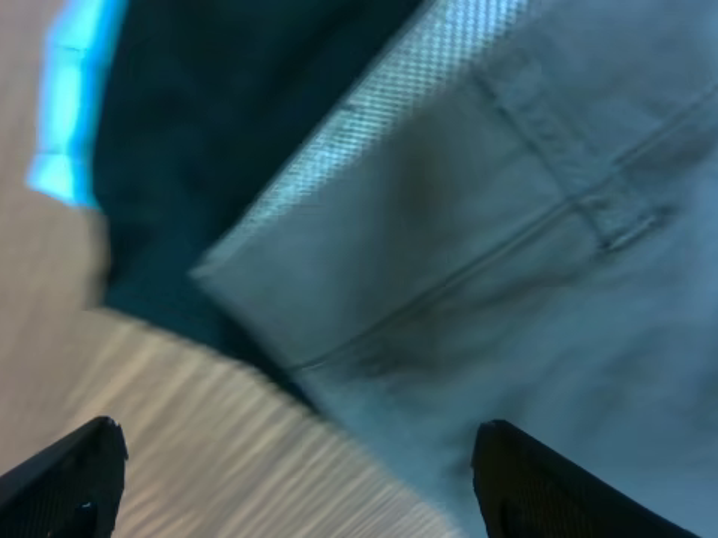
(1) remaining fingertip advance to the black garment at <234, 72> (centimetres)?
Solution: roughly 7.5 cm
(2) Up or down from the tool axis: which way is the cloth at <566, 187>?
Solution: up
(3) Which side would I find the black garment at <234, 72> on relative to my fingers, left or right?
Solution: left
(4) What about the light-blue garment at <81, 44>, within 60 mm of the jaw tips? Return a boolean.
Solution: false
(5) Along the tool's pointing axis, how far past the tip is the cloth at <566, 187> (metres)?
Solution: roughly 0.062 m
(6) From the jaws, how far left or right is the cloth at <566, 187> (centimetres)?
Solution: right by 7.5 cm
